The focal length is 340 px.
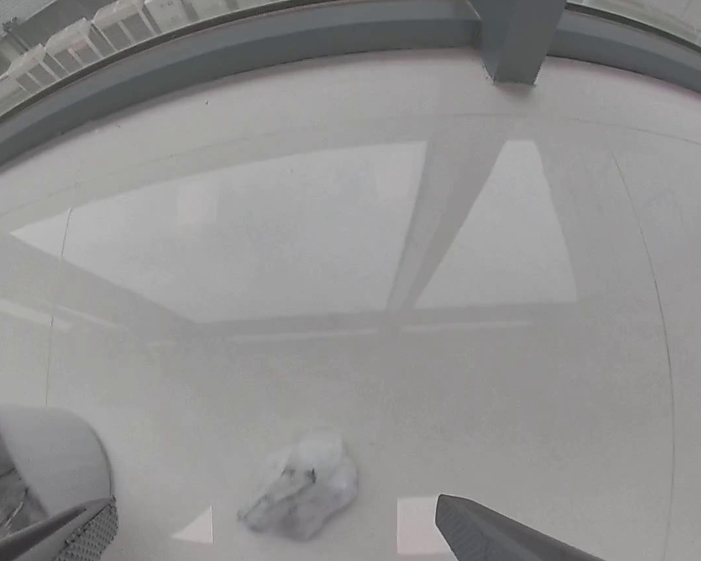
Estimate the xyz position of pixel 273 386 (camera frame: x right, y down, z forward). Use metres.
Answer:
(-0.075, 0.104, 0.320)

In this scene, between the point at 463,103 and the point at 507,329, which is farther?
the point at 463,103

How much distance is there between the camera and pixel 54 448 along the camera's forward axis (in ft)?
0.738

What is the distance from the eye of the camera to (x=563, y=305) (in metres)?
0.337

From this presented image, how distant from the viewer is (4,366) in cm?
33.3

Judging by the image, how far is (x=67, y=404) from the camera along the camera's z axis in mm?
316

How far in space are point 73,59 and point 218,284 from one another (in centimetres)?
51.2

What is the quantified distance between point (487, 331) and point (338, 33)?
0.420 metres

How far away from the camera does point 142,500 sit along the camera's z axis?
10.92 inches

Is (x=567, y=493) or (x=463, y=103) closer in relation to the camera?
(x=567, y=493)

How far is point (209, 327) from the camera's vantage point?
34.2 cm

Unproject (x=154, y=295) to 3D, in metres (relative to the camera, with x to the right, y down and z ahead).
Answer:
(-0.229, 0.012, 0.357)

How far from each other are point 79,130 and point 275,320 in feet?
1.713

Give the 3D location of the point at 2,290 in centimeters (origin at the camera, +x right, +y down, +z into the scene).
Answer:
(-55.5, -0.7, 37.6)

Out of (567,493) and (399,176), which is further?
(399,176)

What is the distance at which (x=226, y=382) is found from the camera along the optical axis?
1.056 feet

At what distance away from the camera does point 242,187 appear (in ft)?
1.303

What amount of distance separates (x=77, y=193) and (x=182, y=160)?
0.194m

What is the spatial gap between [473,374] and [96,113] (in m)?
0.673

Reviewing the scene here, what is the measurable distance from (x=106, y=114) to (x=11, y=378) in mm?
462

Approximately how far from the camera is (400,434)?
301mm
